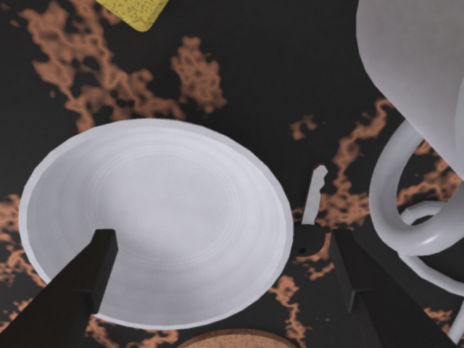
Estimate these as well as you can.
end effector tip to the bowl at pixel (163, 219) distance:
2.8 inches
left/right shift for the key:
right by 1.6 inches
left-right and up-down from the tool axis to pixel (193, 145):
left by 0.5 inches; up by 0.2 inches
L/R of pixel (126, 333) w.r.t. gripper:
left
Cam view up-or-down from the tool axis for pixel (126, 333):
down
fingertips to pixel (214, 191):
2.4 inches
